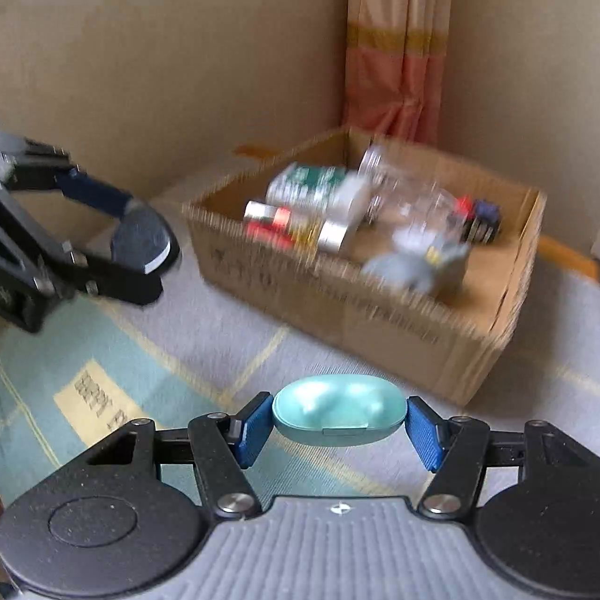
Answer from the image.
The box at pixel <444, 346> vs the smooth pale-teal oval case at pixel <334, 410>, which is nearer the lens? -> the smooth pale-teal oval case
